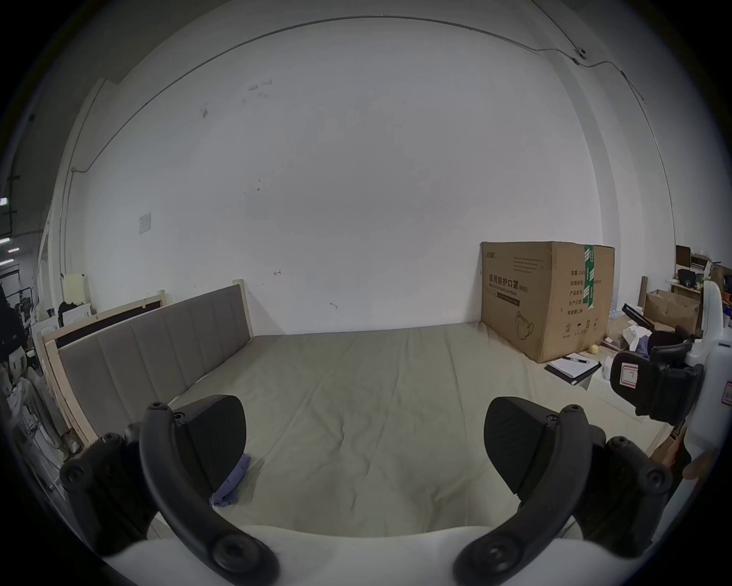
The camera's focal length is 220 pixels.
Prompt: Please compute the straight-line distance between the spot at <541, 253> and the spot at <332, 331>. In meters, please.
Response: 1.168

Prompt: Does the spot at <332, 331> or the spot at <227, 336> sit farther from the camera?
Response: spot at <332, 331>

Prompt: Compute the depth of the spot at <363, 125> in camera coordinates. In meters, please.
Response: 1.064

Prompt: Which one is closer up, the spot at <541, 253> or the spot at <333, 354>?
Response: spot at <541, 253>

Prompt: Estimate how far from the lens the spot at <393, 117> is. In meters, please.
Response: 1.048

